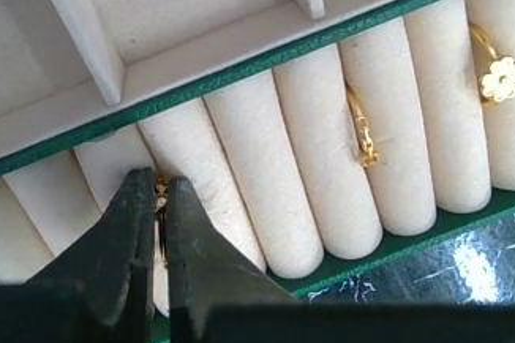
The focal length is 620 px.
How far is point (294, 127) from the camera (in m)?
0.14
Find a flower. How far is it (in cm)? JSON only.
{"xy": [503, 79], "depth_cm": 13.6}
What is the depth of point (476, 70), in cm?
14.1
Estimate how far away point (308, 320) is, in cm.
3.2
